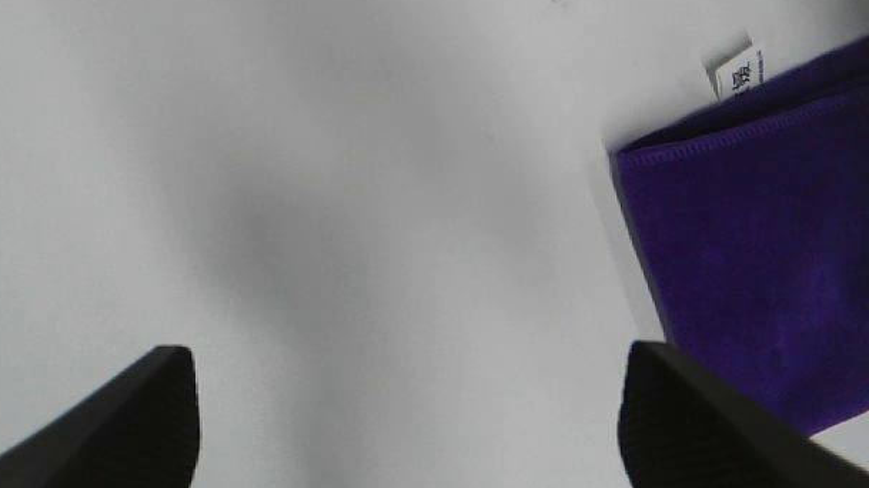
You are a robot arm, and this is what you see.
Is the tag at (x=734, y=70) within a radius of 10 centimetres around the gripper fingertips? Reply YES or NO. NO
